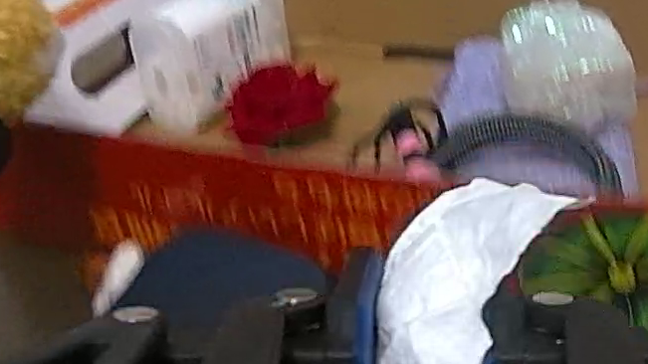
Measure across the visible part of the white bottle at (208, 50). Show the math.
Physical size ≈ 9.1 cm
Edges: (141, 87), (284, 11)
Apparent size = √((284 - 141)² + (87 - 11)²) = 162 px
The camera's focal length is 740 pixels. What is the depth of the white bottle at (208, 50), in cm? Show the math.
Distance from the camera = focal length × physical size / apparent size = 740 × 9.1 / 162 = 41.6 cm
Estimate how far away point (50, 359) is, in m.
0.075
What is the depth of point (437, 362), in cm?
10.7
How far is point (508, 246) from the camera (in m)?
0.123
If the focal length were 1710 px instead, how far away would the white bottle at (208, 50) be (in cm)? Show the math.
Distance from the camera = focal length × physical size / apparent size = 1710 × 9.1 / 162 = 96.1 cm
